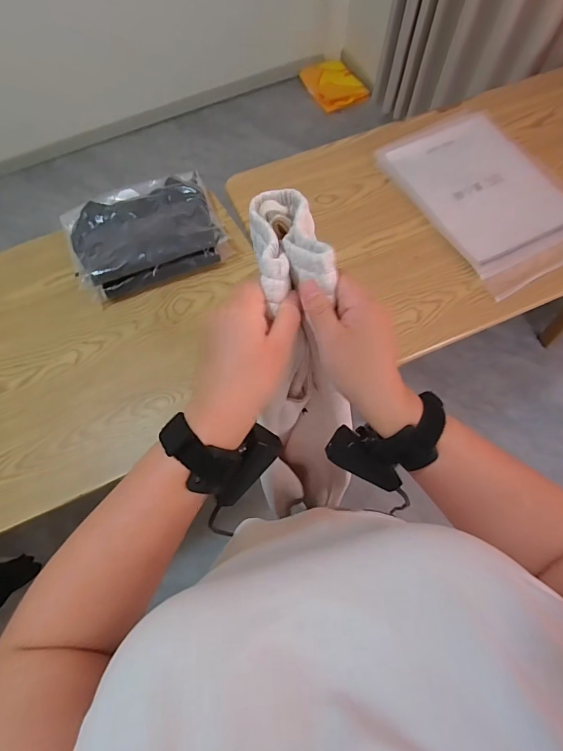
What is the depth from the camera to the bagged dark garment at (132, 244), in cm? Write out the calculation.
Edge pixels: (73, 262), (213, 210)
Actual size across the view ≈ 32.2 cm
Size in the image = √((213 - 73)² + (262 - 210)²) = 149 px
Focal length ≈ 390 px
Distance from the camera = focal length · actual size / size in the image = 390 · 32.2 / 149 = 84.3 cm
